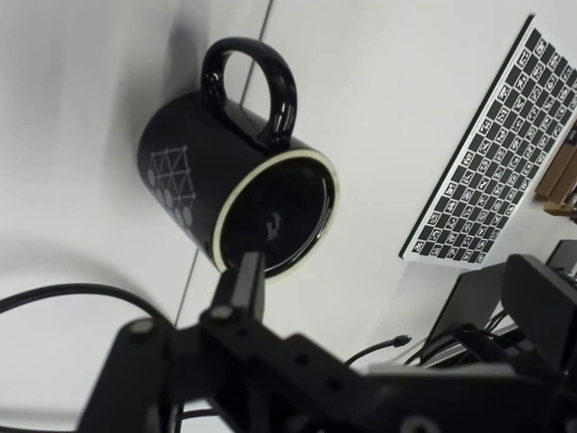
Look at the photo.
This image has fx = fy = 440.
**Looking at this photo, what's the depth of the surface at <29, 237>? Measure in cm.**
Maybe 26.3 cm.

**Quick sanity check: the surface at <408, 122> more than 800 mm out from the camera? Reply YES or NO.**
NO

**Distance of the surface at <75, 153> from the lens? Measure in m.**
Maybe 0.255 m.

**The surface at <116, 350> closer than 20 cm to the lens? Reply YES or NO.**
YES

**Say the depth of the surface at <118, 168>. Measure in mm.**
Depth: 275 mm.

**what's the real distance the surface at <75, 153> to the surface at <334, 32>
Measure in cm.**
19.6 cm

